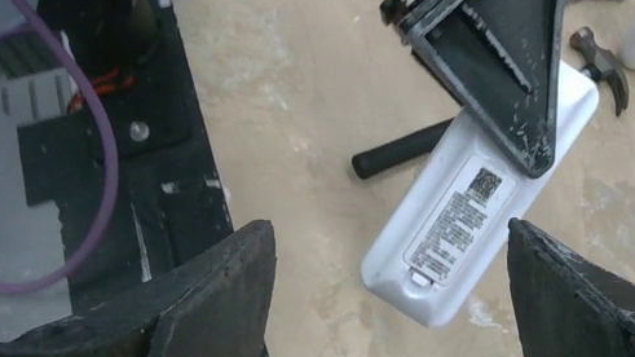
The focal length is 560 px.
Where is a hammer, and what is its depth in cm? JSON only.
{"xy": [599, 61], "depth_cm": 47.2}
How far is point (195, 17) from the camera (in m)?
0.465
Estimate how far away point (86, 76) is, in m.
0.413
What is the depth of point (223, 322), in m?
0.100
